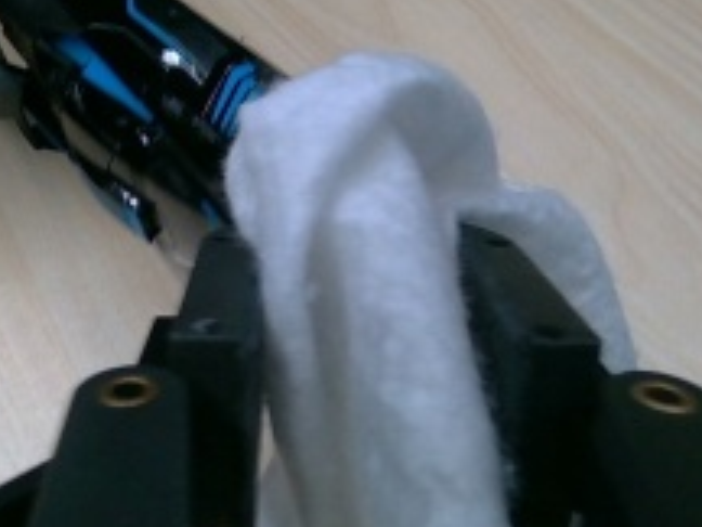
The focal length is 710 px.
The distance between the camera and the folded white wipe at (375, 239) comes out to 0.087 m.
The distance between the camera and the car at (131, 63) comes out to 0.146 m.
The distance between the camera and pixel (8, 499) comes out to 0.061 m.
The distance between the camera and pixel (602, 310) comes out to 0.122 m.
The distance between the camera and pixel (47, 252) comes out to 0.187 m.
The distance between the camera and pixel (381, 8) comes out to 0.231 m.
The depth at pixel (385, 408) is 0.080 m.
